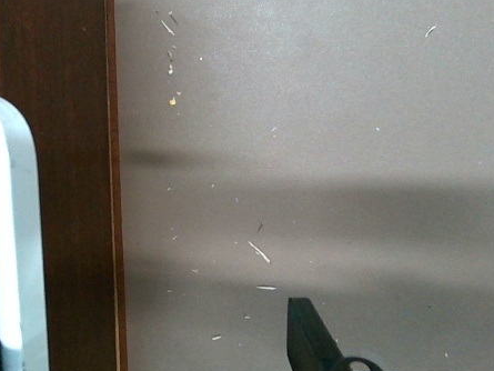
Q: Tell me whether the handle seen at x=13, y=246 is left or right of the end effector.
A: left
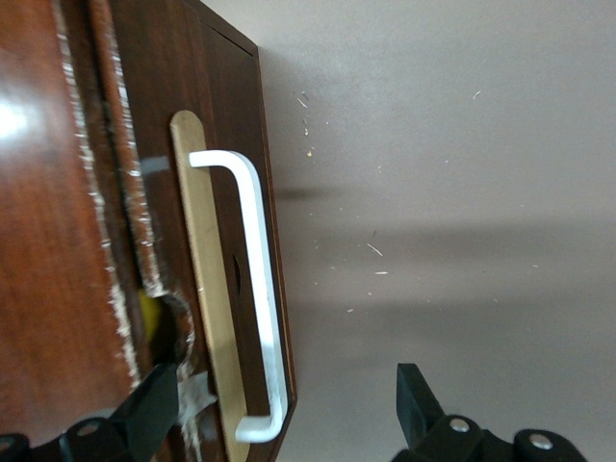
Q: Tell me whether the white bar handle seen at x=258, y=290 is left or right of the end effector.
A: left
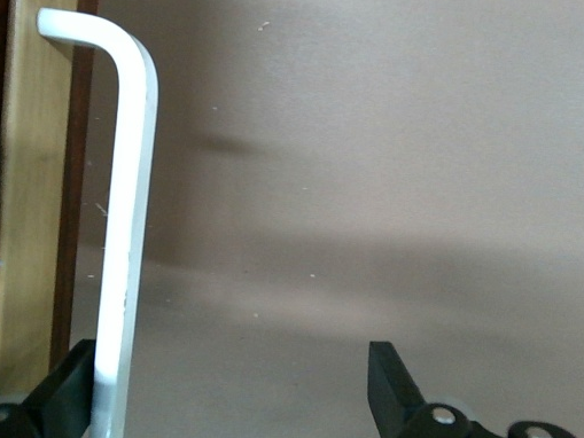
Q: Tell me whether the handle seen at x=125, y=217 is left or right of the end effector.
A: left
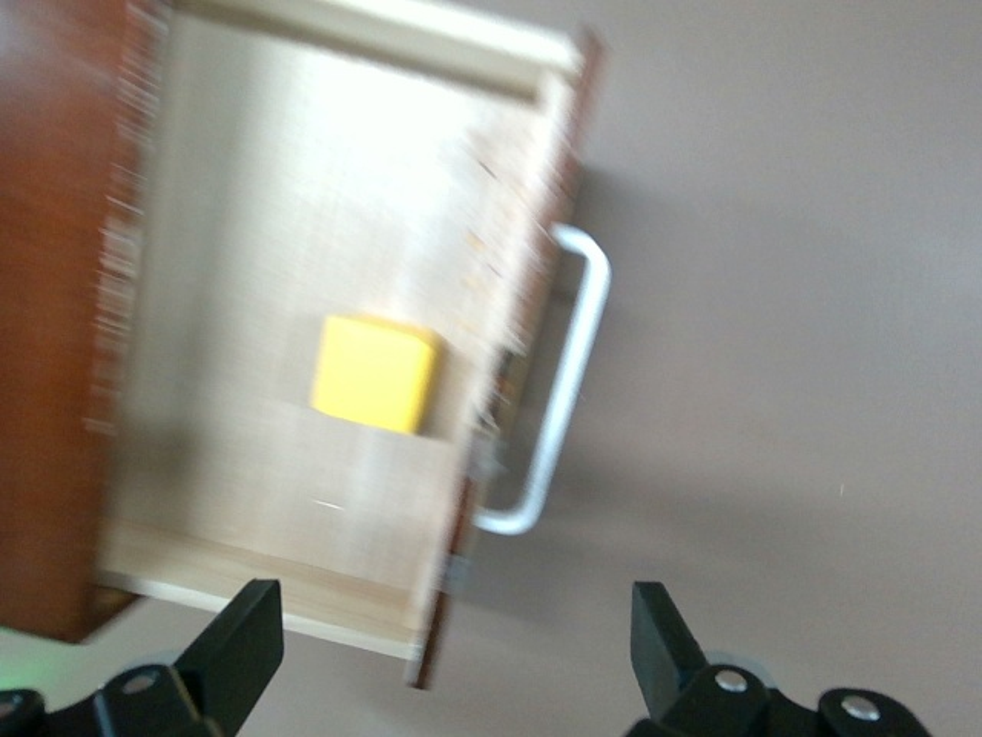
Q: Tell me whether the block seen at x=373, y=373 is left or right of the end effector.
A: left
